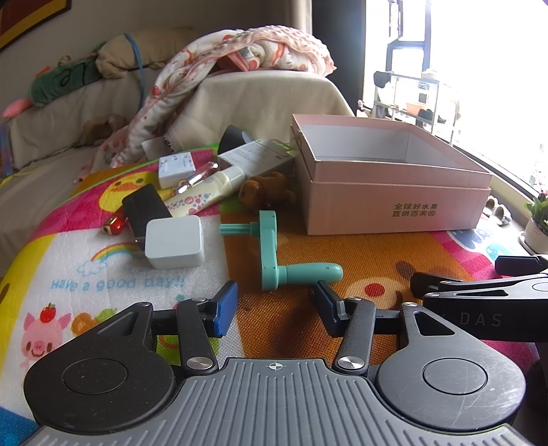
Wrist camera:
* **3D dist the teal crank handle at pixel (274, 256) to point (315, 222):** 0.059 metres
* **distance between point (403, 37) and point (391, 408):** 3.165 metres
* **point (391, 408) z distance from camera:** 0.043 metres
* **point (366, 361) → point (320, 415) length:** 0.024 metres
